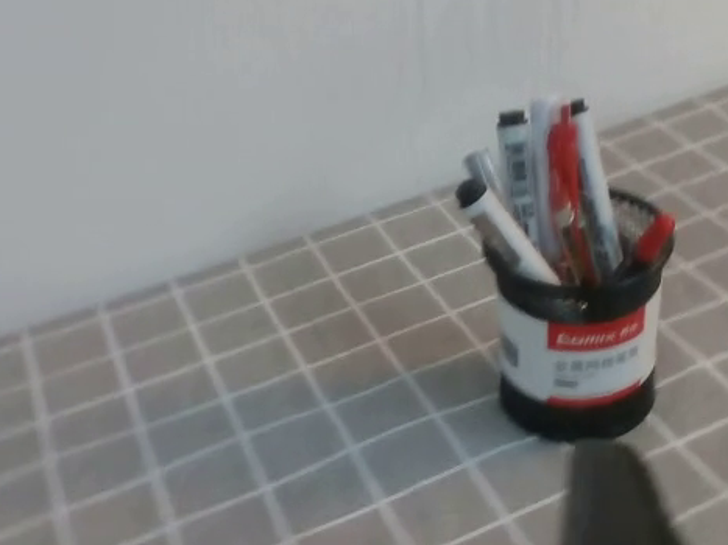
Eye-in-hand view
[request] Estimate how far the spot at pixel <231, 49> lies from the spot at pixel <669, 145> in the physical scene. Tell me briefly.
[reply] roughly 31.2 cm
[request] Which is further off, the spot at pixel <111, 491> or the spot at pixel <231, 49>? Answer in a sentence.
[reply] The spot at pixel <231, 49> is the farther one.
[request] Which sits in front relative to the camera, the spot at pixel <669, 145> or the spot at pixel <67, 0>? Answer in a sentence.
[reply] That would be the spot at pixel <67, 0>.
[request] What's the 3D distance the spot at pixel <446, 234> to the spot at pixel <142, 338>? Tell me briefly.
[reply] Approximately 20.7 cm.
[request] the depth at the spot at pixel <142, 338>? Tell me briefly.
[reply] 60.2 cm, roughly.
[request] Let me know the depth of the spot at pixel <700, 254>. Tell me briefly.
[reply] Somewhere near 55.7 cm.
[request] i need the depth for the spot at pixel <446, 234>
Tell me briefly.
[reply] Depth: 63.1 cm.
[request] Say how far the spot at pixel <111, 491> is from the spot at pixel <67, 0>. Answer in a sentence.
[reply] That's roughly 28.2 cm.
